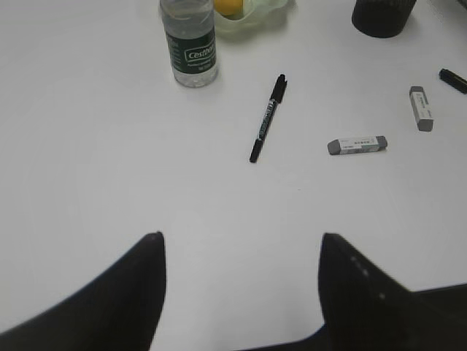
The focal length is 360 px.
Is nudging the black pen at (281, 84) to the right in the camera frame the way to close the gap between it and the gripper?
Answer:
no
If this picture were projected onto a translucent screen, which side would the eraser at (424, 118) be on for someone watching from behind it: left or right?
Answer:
left
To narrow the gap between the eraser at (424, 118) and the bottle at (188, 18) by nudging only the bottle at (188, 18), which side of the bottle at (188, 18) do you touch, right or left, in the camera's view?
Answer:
left
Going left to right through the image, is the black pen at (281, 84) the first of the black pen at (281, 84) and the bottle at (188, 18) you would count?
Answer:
no
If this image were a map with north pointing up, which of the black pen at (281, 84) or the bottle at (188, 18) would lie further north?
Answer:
the bottle
